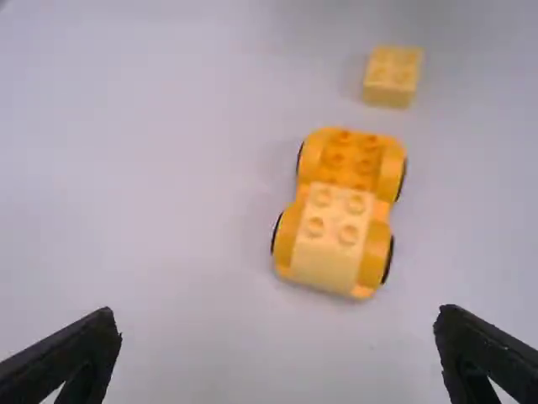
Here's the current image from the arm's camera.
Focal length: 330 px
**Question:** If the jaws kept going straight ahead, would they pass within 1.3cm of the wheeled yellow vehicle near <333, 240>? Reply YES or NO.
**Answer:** NO

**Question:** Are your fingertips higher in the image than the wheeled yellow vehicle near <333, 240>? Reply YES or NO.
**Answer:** NO

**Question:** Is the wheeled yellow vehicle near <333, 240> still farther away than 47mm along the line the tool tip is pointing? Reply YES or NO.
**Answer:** YES

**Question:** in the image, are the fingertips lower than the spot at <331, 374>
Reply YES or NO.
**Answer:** NO

